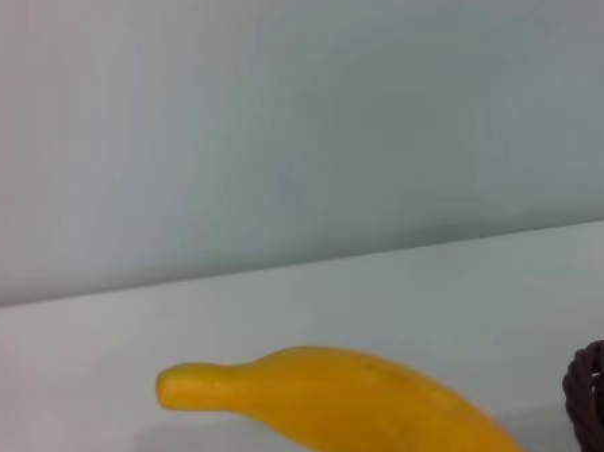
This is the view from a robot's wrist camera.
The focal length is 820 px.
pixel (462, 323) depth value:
41.5 cm
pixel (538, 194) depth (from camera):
49.1 cm
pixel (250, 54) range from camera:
37.0 cm
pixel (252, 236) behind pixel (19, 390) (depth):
8.4 cm
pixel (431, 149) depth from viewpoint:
44.1 cm
